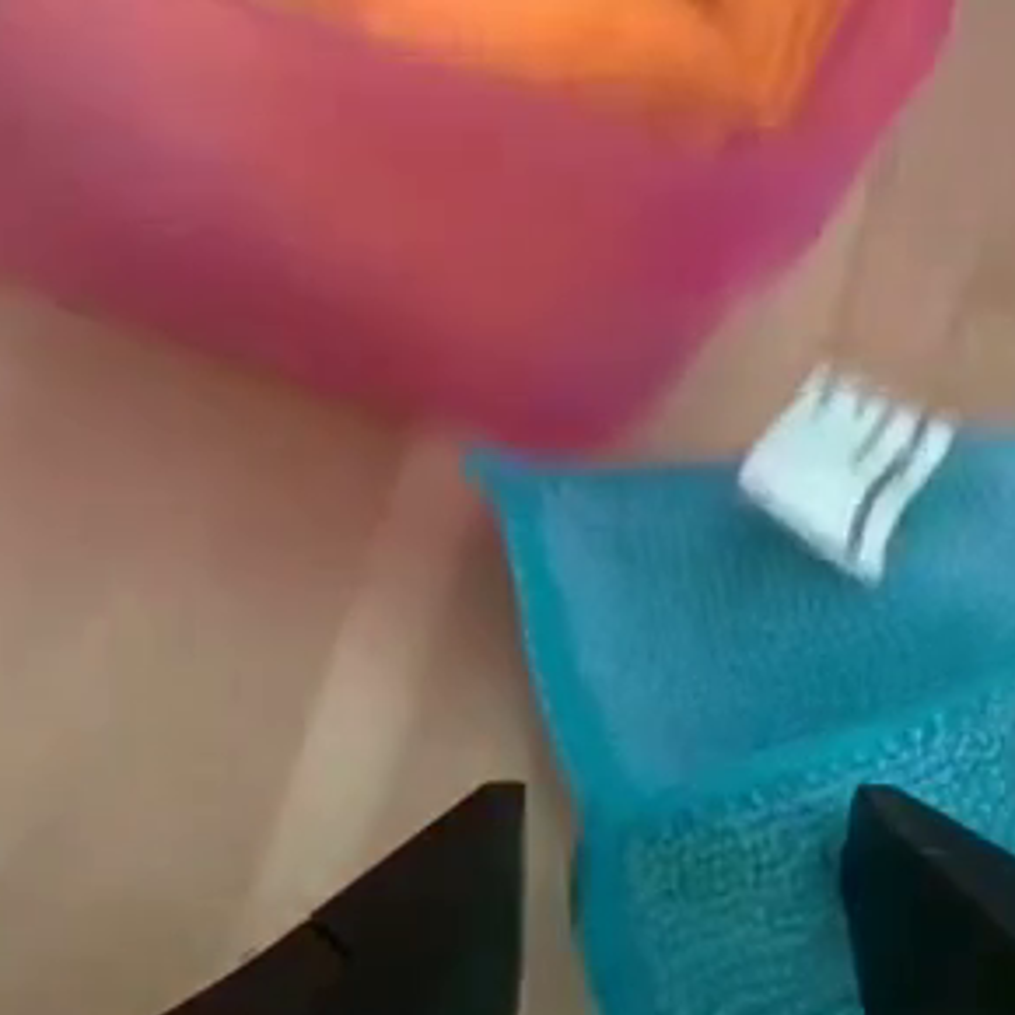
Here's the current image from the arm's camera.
I'm about to grab the white tag at pixel <852, 449>. How wide is it? -> My estimate is 0.8 inches.
How far into the scene is the white tag at pixel <852, 449>, counting from the camera? -> Depth: 5.4 inches.
